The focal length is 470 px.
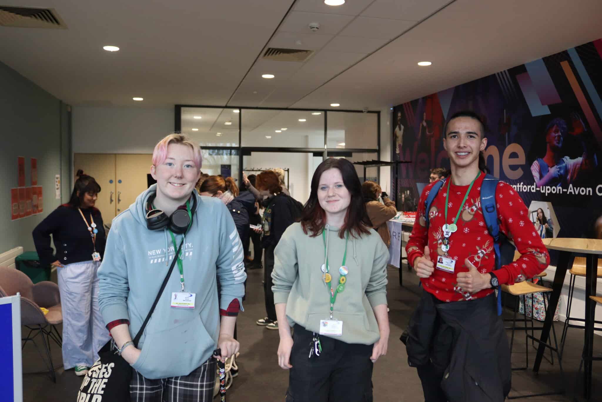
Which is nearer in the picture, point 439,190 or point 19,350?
point 19,350

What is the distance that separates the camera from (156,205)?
1.70 metres

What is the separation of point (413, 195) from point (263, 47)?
4.69 metres

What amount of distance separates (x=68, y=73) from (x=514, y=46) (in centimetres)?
565

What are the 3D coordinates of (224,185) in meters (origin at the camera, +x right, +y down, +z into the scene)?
(-0.71, -0.14, 4.41)

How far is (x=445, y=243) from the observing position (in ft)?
6.83

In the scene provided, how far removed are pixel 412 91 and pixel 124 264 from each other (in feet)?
23.3

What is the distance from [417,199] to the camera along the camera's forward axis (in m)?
8.62

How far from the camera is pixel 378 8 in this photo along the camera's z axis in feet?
13.0

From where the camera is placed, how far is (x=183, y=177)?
166 cm

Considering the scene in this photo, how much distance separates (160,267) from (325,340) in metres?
0.67

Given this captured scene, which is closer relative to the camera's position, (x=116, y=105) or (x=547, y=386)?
(x=547, y=386)

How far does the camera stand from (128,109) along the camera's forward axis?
9.78m

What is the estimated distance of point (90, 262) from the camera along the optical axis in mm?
3645

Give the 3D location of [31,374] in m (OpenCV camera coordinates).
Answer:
(-2.15, 1.38, 3.76)

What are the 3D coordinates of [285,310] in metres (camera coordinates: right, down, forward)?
(-0.06, 0.44, 1.88)

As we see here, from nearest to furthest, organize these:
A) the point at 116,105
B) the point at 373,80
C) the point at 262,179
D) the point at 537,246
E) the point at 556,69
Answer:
the point at 537,246 → the point at 262,179 → the point at 556,69 → the point at 373,80 → the point at 116,105

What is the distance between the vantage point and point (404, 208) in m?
9.23

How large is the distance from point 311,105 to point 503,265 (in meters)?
8.05

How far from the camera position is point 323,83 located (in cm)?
727

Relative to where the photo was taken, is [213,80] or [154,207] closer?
[154,207]

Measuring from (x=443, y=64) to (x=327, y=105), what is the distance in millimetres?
3923

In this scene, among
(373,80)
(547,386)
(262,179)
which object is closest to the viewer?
(547,386)
